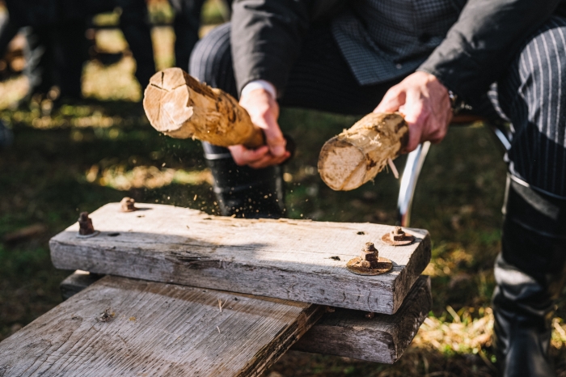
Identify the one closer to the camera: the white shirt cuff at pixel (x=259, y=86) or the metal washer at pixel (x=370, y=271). The nearer one is the metal washer.
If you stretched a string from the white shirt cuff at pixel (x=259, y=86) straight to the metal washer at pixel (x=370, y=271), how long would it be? Close to 0.44 metres.
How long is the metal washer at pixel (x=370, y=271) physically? Estimated 0.06 metres.
